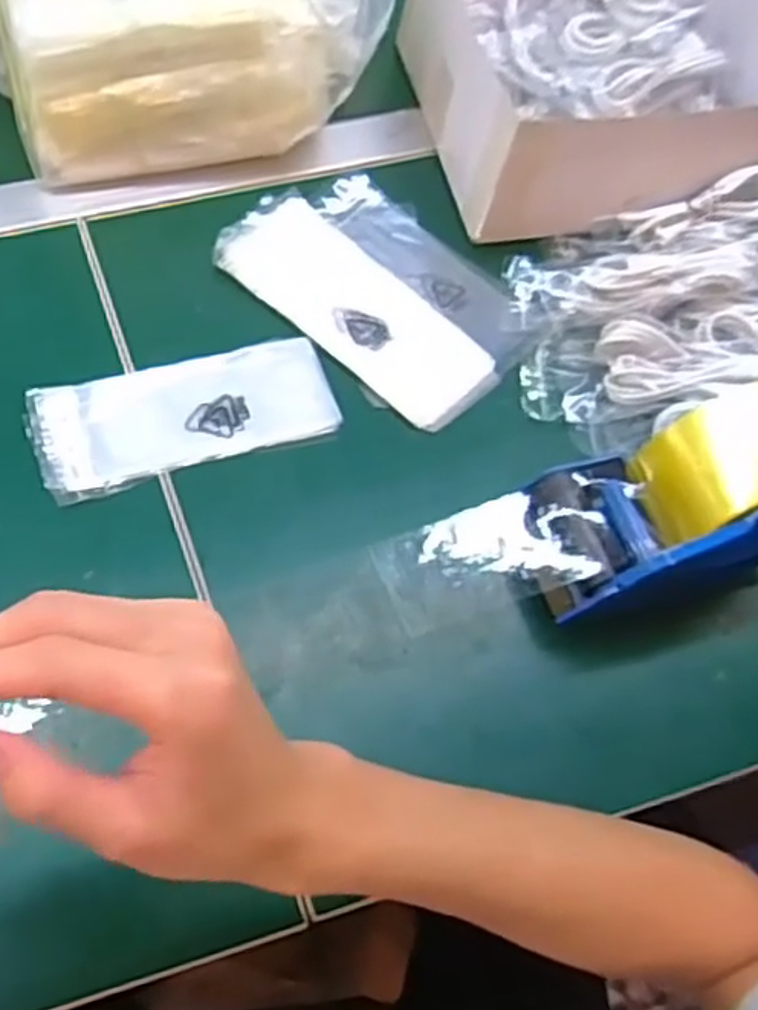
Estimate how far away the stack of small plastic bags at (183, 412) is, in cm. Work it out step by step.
Opposite edges: (33, 451), (331, 390)
True size: about 17.7 cm
Size in pixels = sqrt((331 - 33)^2 + (451 - 390)^2) = 304 px
Focal length: about 930 px
Depth = focal length * true size / size in pixels = 930 * 17.7 / 304 = 54.1 cm
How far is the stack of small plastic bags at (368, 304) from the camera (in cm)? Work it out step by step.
Opposite edges: (259, 205), (489, 393)
True size: about 18.6 cm
Size in pixels = sqrt((489 - 259)^2 + (393 - 205)^2) = 297 px
Depth = focal length * true size / size in pixels = 930 * 18.6 / 297 = 58.2 cm
